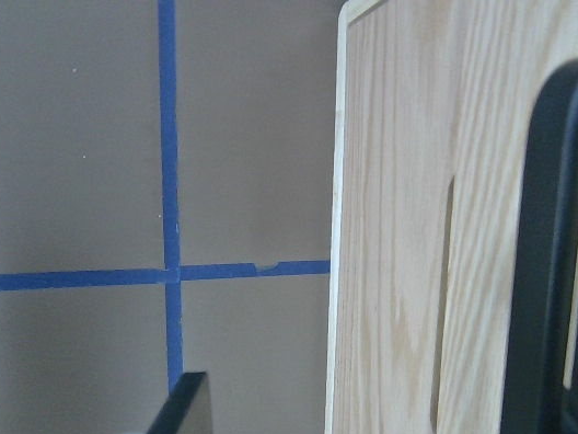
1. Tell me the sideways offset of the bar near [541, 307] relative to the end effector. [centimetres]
right by 4.0 cm
